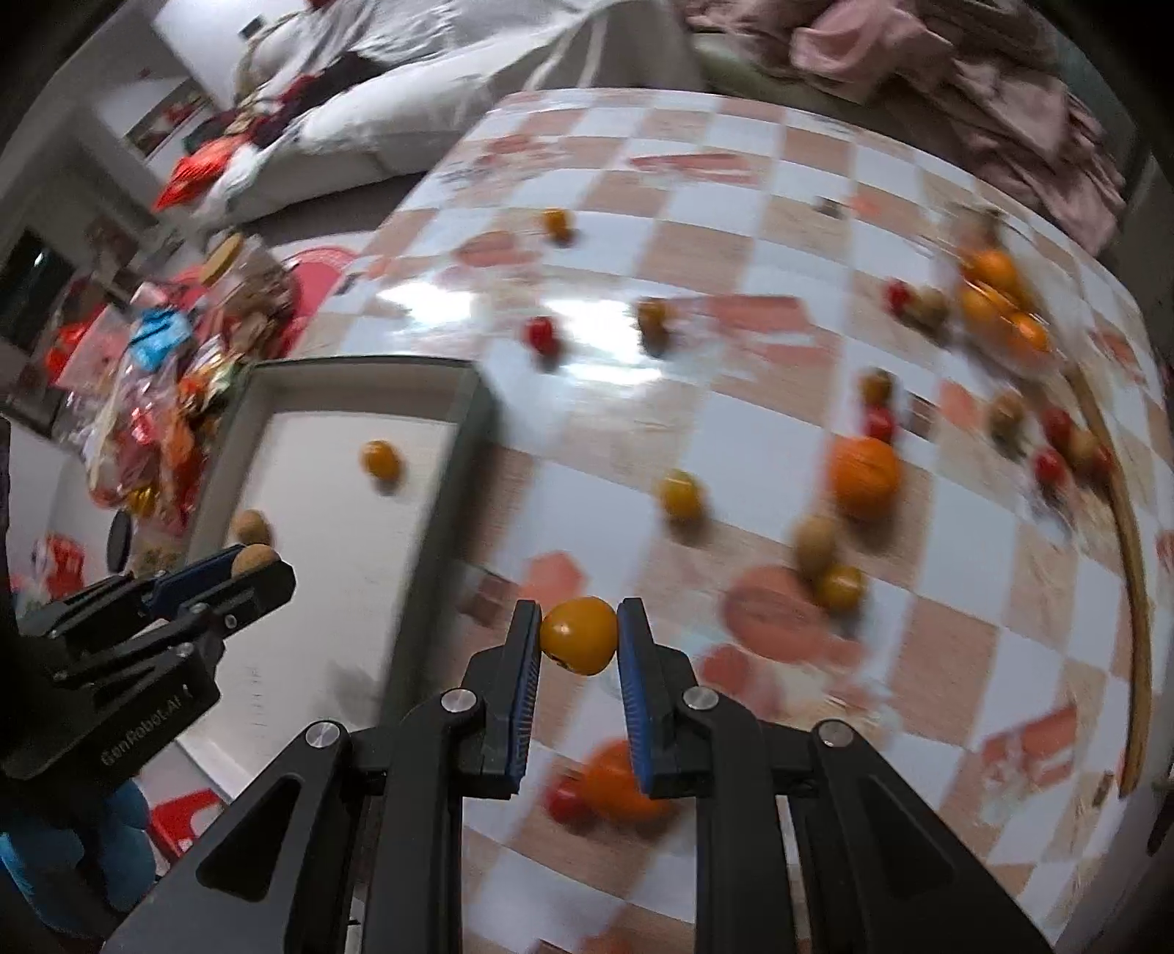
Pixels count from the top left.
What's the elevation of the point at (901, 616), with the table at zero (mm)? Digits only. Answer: 0
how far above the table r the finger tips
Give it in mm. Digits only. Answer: 70
